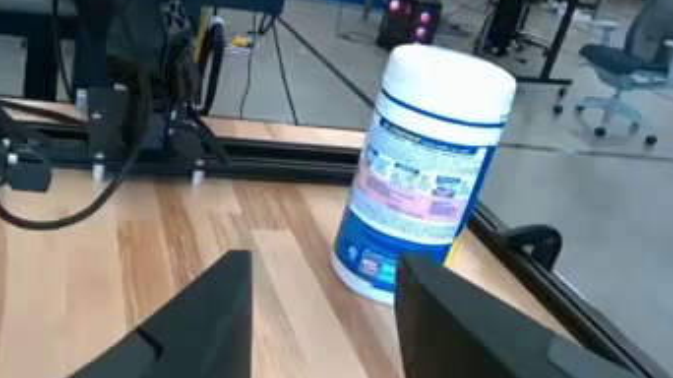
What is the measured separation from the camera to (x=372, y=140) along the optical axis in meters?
0.55

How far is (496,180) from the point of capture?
3473 mm

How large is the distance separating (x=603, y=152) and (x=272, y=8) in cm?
364.9

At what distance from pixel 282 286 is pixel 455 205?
0.16m

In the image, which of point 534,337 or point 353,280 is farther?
point 353,280

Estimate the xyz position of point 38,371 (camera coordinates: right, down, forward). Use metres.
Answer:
(-0.196, 0.120, 0.405)

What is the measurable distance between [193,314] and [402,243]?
481mm

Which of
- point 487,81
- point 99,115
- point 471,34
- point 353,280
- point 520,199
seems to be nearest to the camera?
point 487,81

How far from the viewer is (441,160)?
1.711 ft

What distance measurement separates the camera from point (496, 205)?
125.42 inches

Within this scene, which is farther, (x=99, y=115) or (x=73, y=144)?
(x=99, y=115)

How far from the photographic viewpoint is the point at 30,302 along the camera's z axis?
0.46m

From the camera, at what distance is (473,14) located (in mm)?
5608

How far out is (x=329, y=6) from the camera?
5.84 m

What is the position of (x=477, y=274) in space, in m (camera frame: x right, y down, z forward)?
(0.142, 0.087, 0.680)

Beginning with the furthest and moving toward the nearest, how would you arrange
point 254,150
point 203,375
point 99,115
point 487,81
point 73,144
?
1. point 254,150
2. point 99,115
3. point 73,144
4. point 487,81
5. point 203,375

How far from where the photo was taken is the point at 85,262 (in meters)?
0.52

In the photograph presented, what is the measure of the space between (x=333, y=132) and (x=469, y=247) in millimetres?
276

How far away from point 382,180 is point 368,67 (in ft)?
13.34

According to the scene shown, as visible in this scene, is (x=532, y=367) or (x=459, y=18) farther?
(x=459, y=18)

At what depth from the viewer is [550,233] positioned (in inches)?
28.80

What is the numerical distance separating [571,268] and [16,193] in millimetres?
2574

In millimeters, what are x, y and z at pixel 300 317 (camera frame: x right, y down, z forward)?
(-31, 107, 535)
